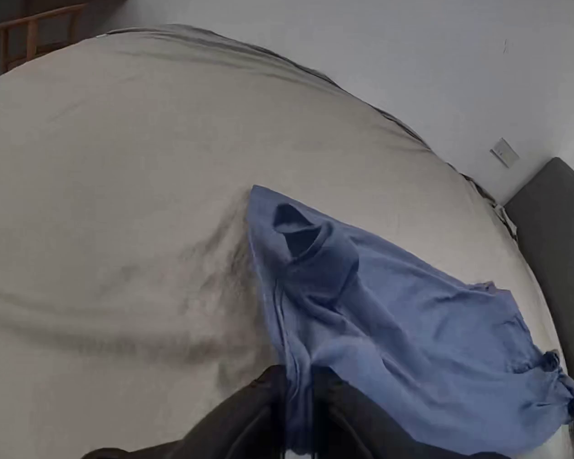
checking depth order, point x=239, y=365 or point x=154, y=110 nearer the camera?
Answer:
point x=239, y=365
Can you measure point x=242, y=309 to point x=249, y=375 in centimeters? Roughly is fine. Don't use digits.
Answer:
six centimetres
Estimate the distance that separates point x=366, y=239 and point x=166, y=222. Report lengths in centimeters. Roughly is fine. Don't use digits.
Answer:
twenty-five centimetres
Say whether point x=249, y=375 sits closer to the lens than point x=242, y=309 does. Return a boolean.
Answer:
true
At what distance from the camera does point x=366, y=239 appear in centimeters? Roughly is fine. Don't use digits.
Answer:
thirty-three centimetres
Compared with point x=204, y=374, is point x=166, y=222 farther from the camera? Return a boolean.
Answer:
true
